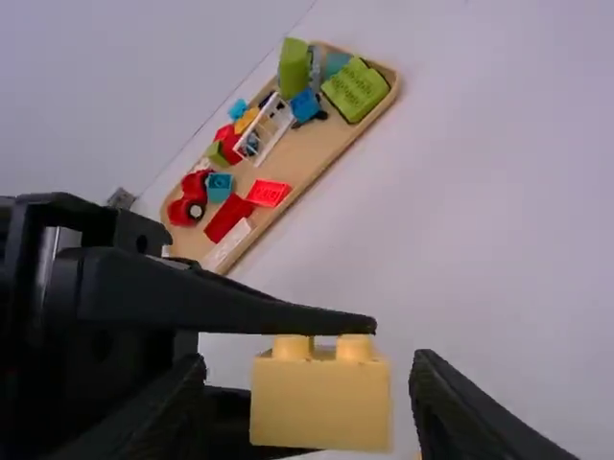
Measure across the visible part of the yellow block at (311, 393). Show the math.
Actual size ≈ 3.3 cm
Endpoints: (250, 393), (390, 393)
Apparent size = 390 - 250 = 140 px
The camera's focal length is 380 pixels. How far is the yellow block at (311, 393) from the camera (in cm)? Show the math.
Depth = focal length · actual size / apparent size = 380 · 3.3 / 140 = 9.0 cm
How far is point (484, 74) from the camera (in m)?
0.352
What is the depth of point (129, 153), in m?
0.727
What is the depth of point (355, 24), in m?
0.557
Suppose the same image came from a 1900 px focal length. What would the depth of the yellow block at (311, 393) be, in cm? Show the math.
Depth = focal length · actual size / apparent size = 1900 · 3.3 / 140 = 44.8 cm
